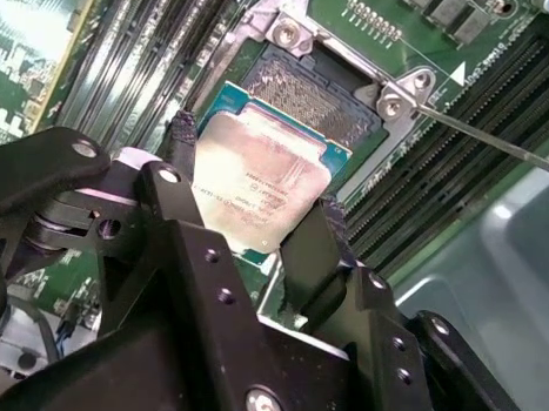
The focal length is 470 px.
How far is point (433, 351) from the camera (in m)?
0.106
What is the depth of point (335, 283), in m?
0.125
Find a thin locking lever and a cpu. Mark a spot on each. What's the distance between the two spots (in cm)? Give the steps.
Thin locking lever: at (506, 146), depth ≈ 12.6 cm
Cpu: at (263, 180), depth ≈ 14.4 cm
Offset in the image plane ≈ 6.5 cm
Depth offset = 14.4 − 12.6 = 1.8 cm
Total distance = √(offset in the image plane² + depth offset²) = √(6.5² + 1.8²) = 6.7 cm
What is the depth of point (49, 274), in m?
0.225
